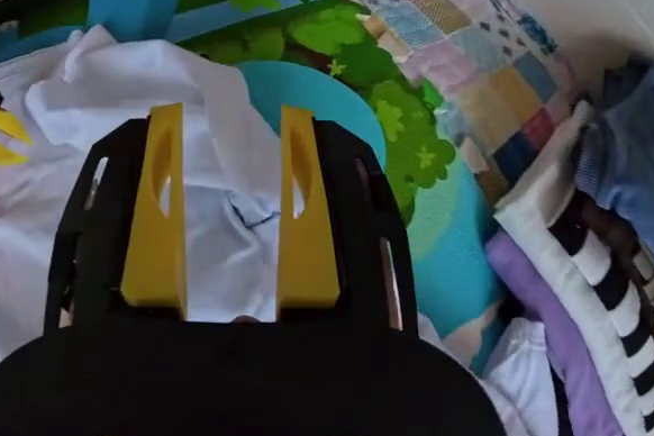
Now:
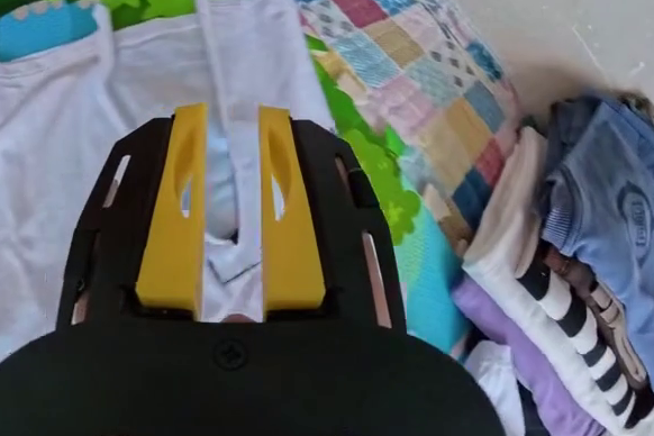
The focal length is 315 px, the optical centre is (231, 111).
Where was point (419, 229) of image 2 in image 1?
[453, 178]
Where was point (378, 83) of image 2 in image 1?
[420, 45]
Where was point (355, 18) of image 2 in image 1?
out of view
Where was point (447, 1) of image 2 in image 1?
out of view
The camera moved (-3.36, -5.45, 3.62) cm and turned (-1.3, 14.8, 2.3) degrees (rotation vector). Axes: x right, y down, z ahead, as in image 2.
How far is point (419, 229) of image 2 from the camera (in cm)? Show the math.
Match in image 1: (453, 178)
Lens distortion: too large to triangulate
Depth ≈ 22.4 cm
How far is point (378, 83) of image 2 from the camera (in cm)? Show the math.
Match in image 1: (420, 45)
Lens distortion: too large to triangulate
Depth ≈ 29.9 cm
